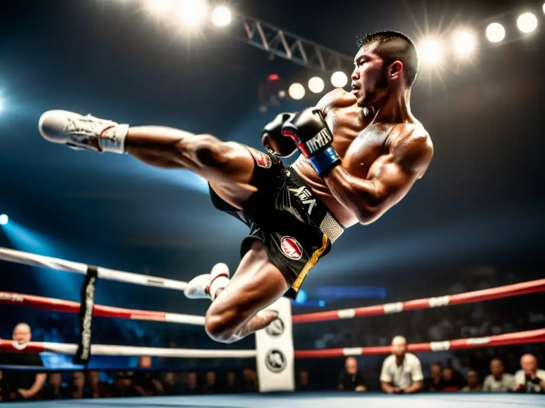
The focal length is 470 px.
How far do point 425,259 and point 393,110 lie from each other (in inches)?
305

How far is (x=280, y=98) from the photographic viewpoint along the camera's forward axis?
6066mm

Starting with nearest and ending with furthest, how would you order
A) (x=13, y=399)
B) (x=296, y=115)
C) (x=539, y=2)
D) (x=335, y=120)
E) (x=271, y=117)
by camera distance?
(x=296, y=115) → (x=335, y=120) → (x=13, y=399) → (x=539, y=2) → (x=271, y=117)

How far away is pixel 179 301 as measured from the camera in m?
7.39

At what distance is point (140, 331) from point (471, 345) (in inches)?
179

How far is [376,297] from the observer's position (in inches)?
355

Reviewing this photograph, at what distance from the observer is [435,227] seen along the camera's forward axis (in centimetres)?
853

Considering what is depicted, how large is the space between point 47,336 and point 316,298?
200 inches

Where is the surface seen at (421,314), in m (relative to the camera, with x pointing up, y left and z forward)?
(-1.46, -1.96, 6.23)

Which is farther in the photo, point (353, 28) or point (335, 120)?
point (353, 28)

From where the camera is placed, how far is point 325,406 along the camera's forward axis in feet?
7.42

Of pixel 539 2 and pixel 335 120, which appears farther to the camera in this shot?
pixel 539 2

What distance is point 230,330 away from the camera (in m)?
1.71

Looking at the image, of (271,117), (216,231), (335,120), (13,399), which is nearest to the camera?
(335,120)

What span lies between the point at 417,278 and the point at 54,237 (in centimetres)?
647

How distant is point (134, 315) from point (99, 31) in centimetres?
380

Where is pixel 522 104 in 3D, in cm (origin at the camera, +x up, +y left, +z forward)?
(127, -317, 600)

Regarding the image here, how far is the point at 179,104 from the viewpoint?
22.7 ft

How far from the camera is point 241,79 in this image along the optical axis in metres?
6.59

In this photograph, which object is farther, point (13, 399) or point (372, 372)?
point (372, 372)

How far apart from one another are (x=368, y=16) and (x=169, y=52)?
2389mm

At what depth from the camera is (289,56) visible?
206 inches

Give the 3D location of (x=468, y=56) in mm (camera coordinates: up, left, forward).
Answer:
(1605, -2131, 5141)
